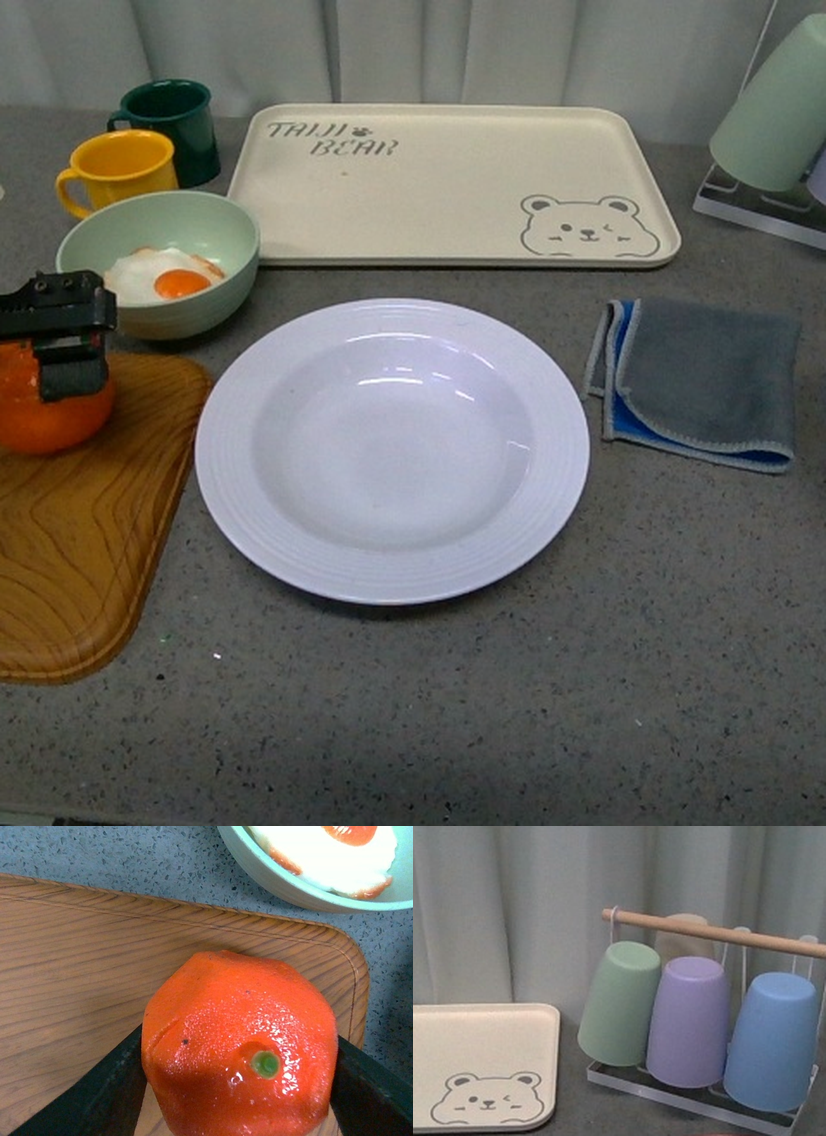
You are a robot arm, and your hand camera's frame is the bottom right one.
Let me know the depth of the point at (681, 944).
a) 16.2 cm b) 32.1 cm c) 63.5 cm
c)
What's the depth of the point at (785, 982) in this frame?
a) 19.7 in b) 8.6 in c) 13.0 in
a)
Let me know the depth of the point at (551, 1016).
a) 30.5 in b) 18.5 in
a)
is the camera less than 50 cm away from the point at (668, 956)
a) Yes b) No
b)
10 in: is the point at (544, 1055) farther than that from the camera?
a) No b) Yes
b)
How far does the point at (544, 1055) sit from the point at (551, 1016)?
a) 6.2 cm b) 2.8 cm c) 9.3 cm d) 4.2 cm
c)
